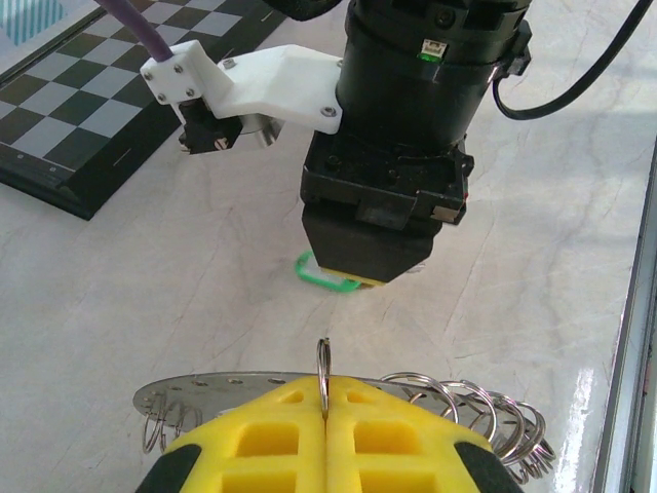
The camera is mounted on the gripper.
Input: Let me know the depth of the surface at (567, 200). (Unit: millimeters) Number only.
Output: 298
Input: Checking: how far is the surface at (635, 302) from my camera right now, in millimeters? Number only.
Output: 252
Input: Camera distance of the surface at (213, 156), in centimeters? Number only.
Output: 36.2
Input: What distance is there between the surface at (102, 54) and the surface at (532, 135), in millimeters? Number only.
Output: 416
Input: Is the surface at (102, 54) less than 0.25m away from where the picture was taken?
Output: nope
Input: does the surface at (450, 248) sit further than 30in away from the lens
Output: nope
